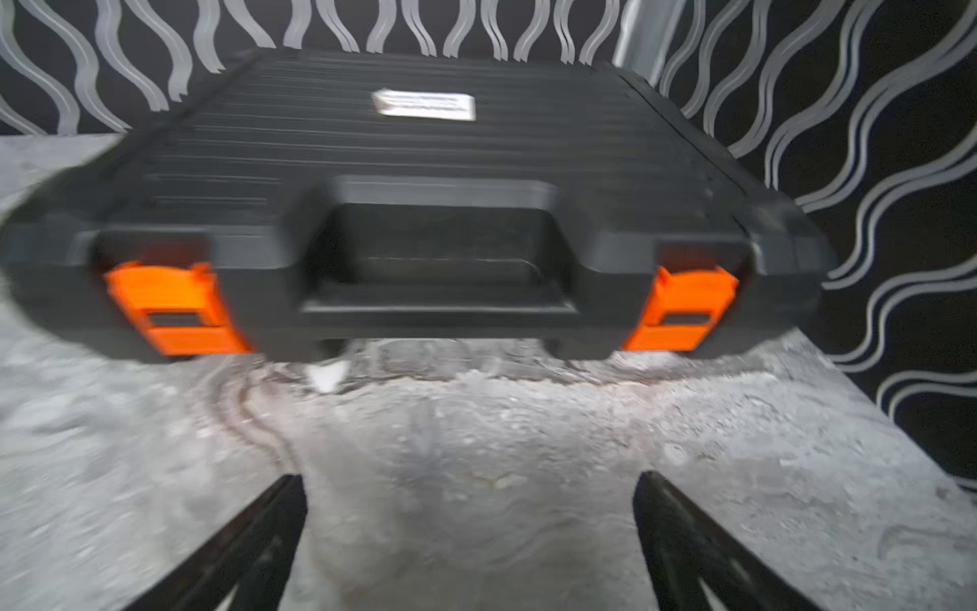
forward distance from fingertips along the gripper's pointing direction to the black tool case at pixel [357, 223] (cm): 10.9
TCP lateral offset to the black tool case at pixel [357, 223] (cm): 6.1 to the left
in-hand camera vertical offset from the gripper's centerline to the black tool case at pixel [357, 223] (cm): 4.2 up
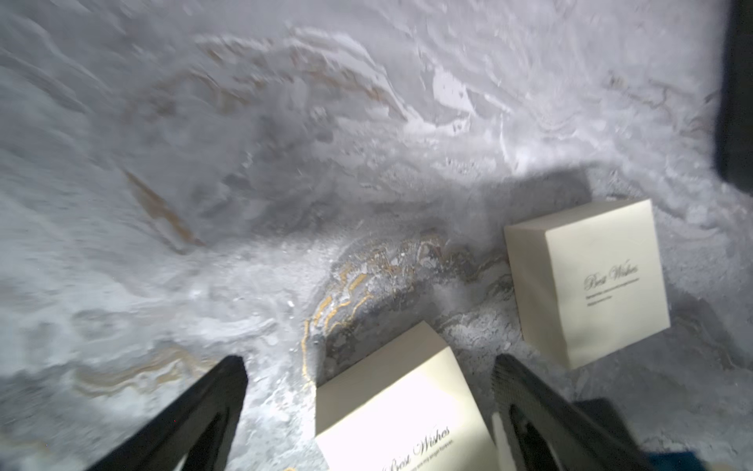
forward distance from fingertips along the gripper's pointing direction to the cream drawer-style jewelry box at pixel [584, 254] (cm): 6.8
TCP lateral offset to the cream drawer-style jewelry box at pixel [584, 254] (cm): 12.5 to the right
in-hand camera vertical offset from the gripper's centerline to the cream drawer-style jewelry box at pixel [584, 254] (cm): 0.3 up
